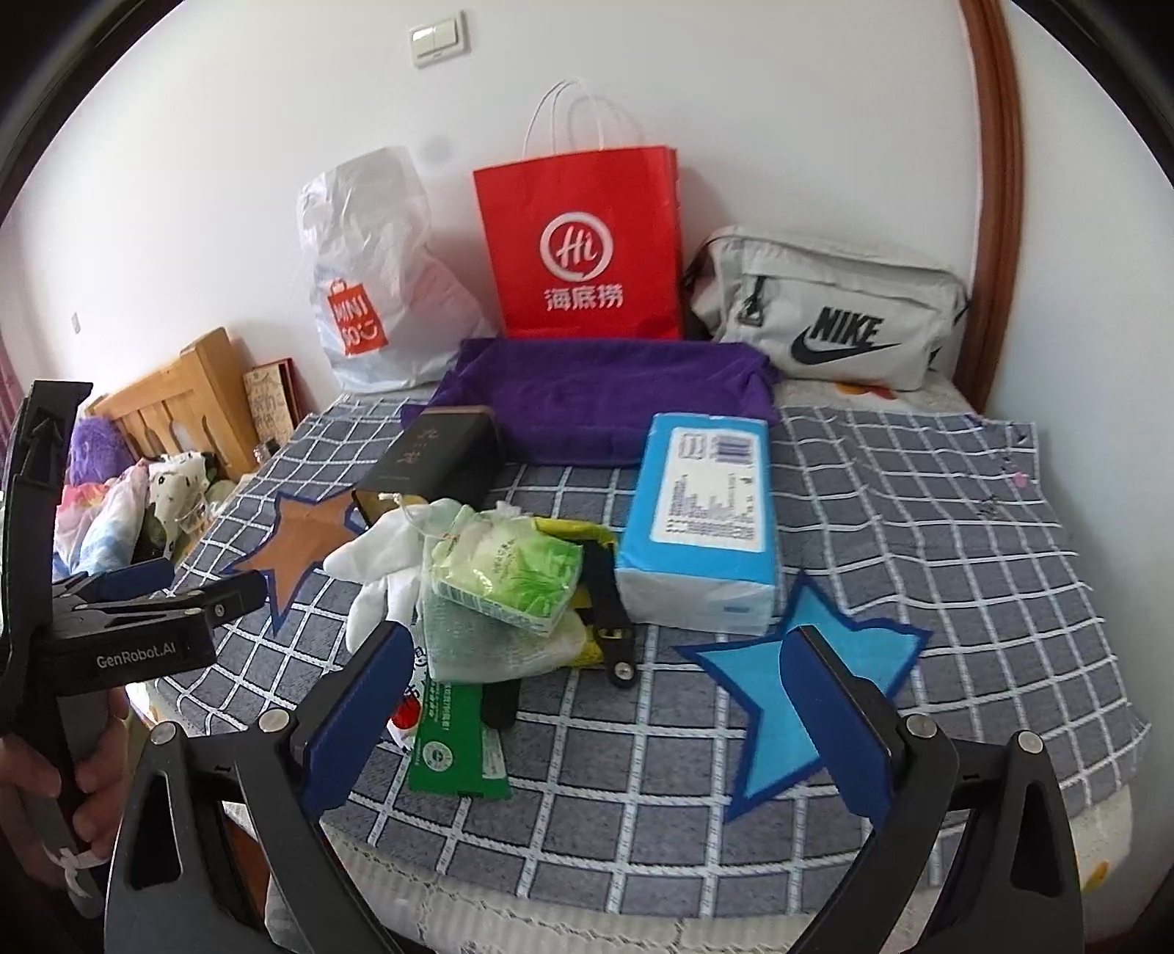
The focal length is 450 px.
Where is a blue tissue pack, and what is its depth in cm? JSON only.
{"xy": [695, 561], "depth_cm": 23.6}
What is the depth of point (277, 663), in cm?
26.0
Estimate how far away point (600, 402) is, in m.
0.479
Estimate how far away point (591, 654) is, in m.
0.244
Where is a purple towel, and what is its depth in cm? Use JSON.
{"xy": [580, 402], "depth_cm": 48.3}
